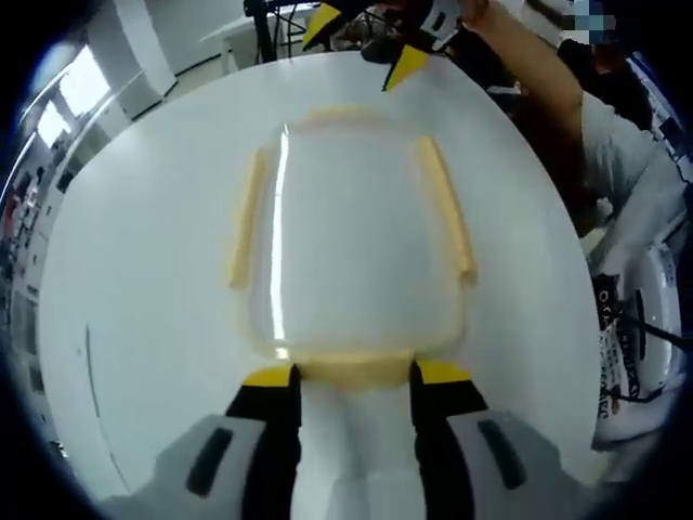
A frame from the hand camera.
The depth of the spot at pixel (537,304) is 5 in.
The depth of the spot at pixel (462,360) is 5 in.
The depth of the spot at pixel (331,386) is 5 in.
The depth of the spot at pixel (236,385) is 4 in.
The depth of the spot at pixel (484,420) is 2 in.
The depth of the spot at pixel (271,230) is 6 in.
